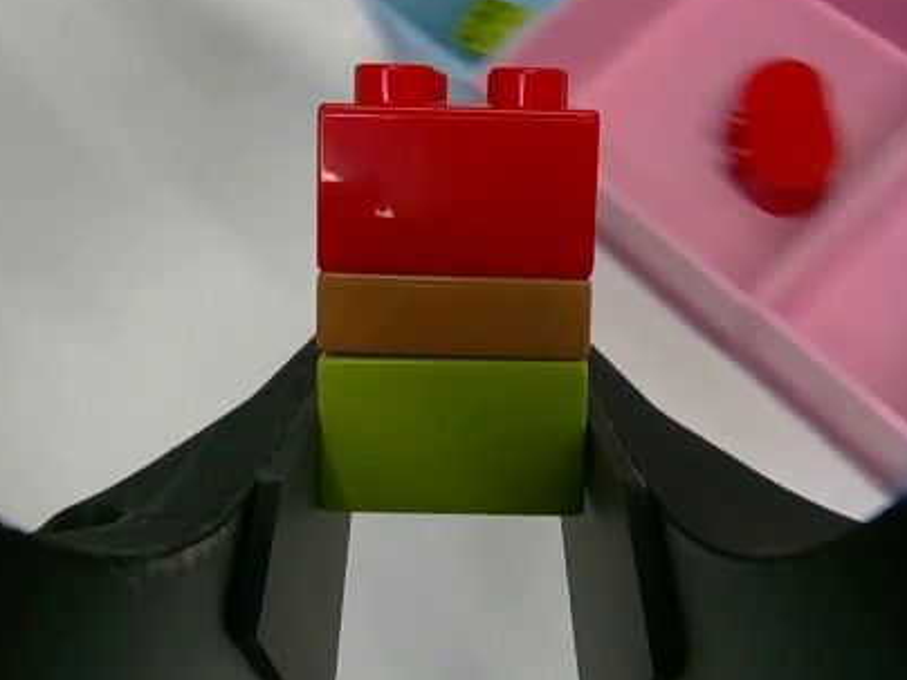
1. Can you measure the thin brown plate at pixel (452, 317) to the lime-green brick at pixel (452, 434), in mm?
14
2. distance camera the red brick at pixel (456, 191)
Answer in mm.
103
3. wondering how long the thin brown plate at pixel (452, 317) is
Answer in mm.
32
